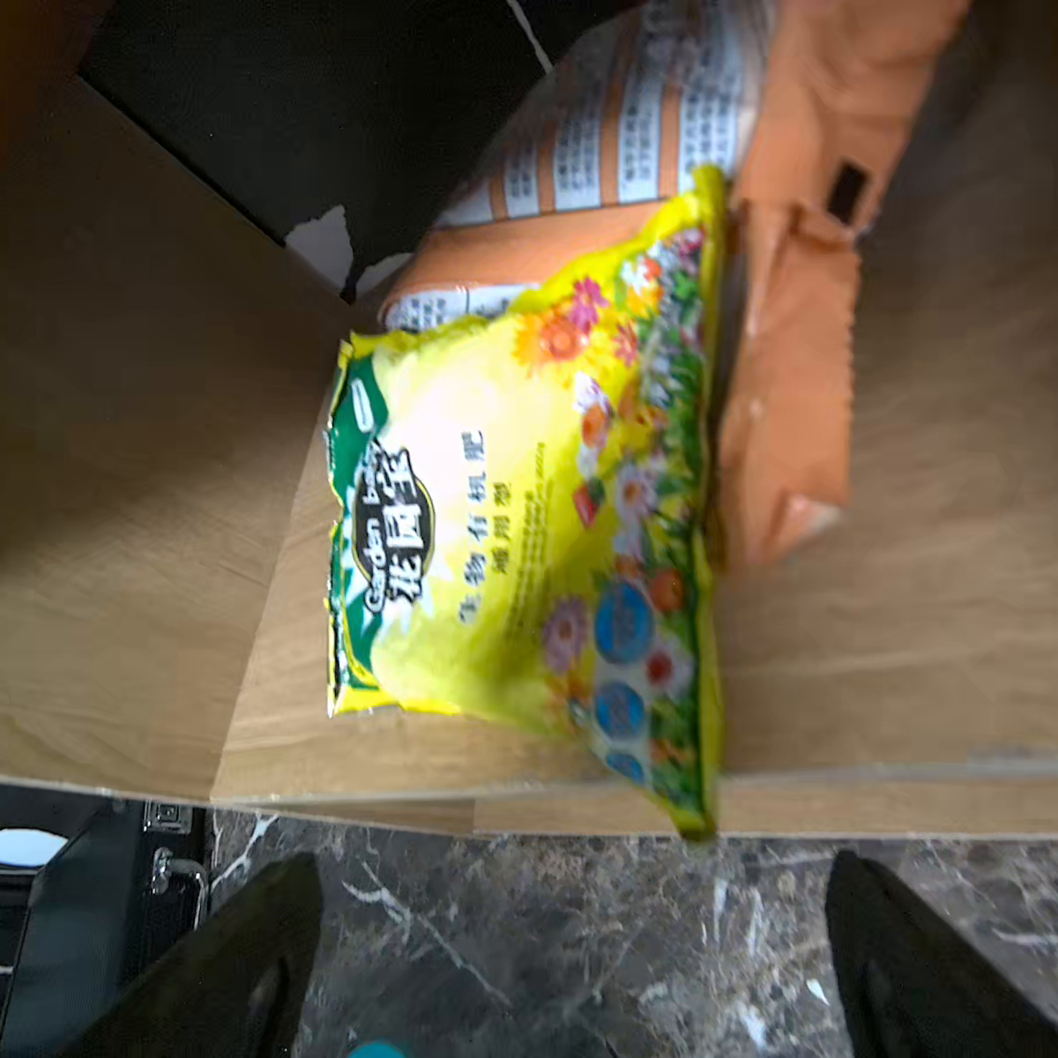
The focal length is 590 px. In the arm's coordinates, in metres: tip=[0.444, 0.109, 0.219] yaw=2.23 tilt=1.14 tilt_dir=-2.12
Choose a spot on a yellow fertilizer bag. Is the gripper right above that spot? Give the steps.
Yellow fertilizer bag: pixel (516, 435)
Going straight down, the gripper lands at: (673, 894)
Error right in the image ≈ -0.009 m
Error up in the image ≈ 0.086 m
Image right, in the arm's axes = (cos(yaw), sin(yaw)) = (cos(2.23), sin(2.23)) = (-0.612, 0.790)
Image up, in the arm's axes = (-sin(yaw), cos(yaw)) = (-0.790, -0.612)
Move = error right * image right + error up * image up = -0.009 * (-0.612, 0.790) + 0.086 * (-0.790, -0.612) = (-0.062, -0.060) m
Target = tip + move = (0.444, 0.109) + (-0.062, -0.060) = (0.382, 0.049) m
Distance to move = sqrt((-0.062)^2 + (-0.060)^2) = 0.086 m
Lined up (within 0.02 m)? 0.086 >= 0.02, so no
